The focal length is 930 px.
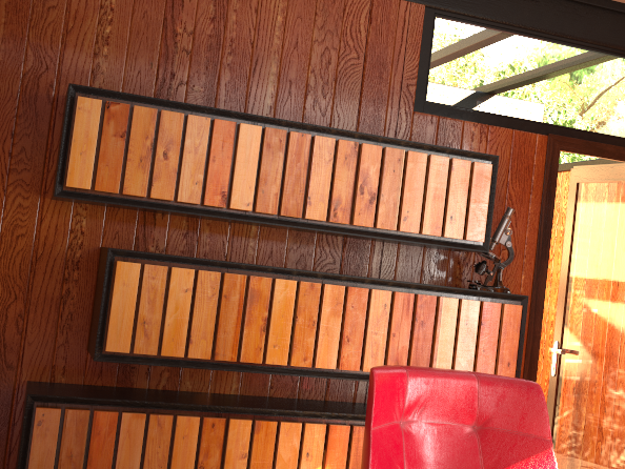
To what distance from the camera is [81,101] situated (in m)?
3.20

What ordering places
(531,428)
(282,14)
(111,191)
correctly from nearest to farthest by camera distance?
(531,428)
(111,191)
(282,14)

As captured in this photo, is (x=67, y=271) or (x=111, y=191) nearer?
(x=111, y=191)

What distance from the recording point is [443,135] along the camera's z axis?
12.9 feet

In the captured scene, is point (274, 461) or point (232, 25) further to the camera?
point (232, 25)

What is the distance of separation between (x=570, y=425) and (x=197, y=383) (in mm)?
2106

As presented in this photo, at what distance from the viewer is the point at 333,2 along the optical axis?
380cm

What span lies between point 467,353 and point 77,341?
4.86 ft

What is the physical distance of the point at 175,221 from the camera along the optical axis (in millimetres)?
3612

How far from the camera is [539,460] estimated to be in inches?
106

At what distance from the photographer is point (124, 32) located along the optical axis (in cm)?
356

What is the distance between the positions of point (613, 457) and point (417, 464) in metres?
2.10

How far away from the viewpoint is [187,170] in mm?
3308

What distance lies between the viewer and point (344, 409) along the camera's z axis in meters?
3.60

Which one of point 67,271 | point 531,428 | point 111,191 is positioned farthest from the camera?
point 67,271

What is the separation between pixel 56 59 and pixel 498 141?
6.05 feet

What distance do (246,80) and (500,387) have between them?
162 centimetres

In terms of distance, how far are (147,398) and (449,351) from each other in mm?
1148

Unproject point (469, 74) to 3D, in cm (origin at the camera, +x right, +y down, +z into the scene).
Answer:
(68, -69, 400)

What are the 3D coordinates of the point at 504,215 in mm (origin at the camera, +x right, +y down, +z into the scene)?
(789, -80, 3797)

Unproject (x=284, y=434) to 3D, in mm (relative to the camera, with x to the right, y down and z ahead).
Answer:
(-100, 727, 3408)

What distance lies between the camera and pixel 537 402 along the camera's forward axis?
2732 mm

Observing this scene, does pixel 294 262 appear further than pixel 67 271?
Yes
